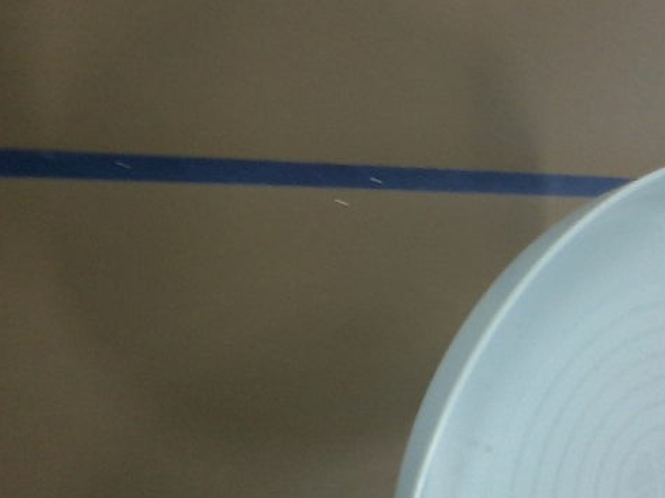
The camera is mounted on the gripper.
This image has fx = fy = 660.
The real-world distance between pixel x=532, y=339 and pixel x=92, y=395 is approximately 147 millimetres.
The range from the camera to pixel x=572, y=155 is 277 millimetres.
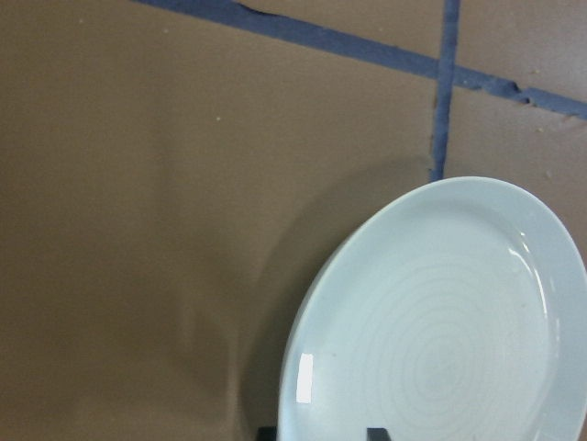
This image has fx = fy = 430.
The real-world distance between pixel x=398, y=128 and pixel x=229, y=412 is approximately 142 millimetres.
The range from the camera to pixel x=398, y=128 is 196 millimetres.
